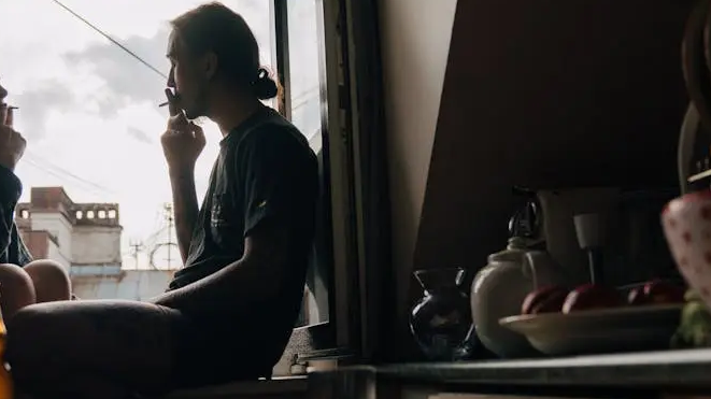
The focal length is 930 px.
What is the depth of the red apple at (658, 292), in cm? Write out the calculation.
Edges: (624, 294), (685, 290)
Physical size ≈ 6.8 cm
Apparent size = √((685 − 624)² + (294 − 290)²) = 61 px
Depth = focal length × physical size ÷ apparent size = 930 × 6.8 ÷ 61 = 103.7 cm
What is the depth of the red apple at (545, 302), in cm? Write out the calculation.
Edges: (520, 313), (569, 289)
Physical size ≈ 6.9 cm
Apparent size = √((569 − 520)² + (313 − 289)²) = 55 px
Depth = focal length × physical size ÷ apparent size = 930 × 6.9 ÷ 55 = 116.7 cm
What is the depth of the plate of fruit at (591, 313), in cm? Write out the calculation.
Edges: (499, 322), (682, 310)
Physical size ≈ 20.9 cm
Apparent size = √((682 − 499)² + (322 − 310)²) = 183 px
Depth = focal length × physical size ÷ apparent size = 930 × 20.9 ÷ 183 = 106.2 cm
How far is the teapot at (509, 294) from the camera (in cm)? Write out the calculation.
Edges: (514, 236), (514, 358)
Physical size ≈ 18.4 cm
Apparent size = 358 − 236 = 122 px
Depth = focal length × physical size ÷ apparent size = 930 × 18.4 ÷ 122 = 140.3 cm
